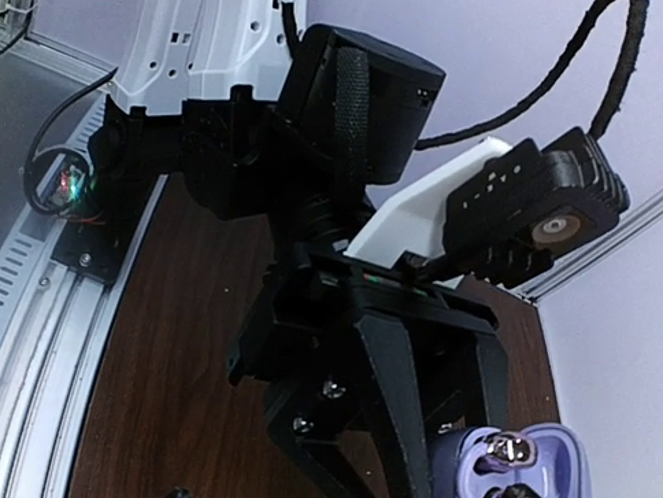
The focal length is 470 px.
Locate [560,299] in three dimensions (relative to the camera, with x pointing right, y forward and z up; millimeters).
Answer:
(455, 842, -98)

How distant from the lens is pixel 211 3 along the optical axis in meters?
0.247

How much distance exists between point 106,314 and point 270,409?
0.290 meters

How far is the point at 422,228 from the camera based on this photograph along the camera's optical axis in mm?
161

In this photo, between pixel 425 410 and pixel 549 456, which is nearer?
pixel 549 456

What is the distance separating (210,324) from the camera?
1.482 feet

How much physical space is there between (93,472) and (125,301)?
6.46 inches

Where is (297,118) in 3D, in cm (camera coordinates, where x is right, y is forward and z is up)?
(-1.6, 21.3, 6.1)

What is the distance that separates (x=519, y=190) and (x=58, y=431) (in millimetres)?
369

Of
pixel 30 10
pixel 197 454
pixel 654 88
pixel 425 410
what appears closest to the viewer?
pixel 425 410

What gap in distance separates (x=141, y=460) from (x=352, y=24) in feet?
1.687

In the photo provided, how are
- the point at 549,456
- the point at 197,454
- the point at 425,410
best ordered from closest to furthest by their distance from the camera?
the point at 549,456 < the point at 425,410 < the point at 197,454

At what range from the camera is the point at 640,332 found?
2.162 ft

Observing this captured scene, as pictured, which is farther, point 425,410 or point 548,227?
point 425,410

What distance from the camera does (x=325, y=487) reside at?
14.4 cm

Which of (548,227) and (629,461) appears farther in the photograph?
(629,461)

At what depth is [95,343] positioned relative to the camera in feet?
1.216

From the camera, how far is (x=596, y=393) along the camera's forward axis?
685 mm

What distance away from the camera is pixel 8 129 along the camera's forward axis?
0.424 m

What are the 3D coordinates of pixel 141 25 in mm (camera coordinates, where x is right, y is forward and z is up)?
(-145, 307, 171)

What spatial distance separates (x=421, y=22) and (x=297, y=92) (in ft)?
1.251

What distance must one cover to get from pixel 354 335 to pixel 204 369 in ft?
1.055

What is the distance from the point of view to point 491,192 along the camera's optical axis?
0.129 metres
